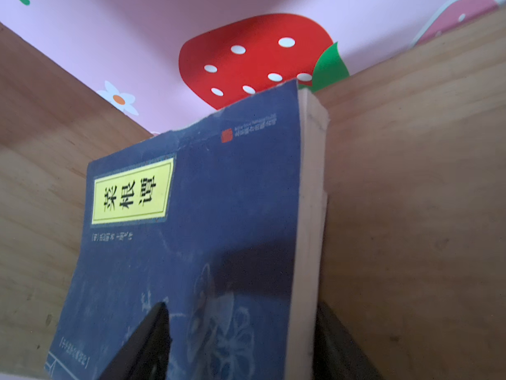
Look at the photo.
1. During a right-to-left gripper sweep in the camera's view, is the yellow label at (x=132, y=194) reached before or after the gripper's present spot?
After
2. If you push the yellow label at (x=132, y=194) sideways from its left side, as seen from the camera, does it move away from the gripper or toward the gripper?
Toward the gripper
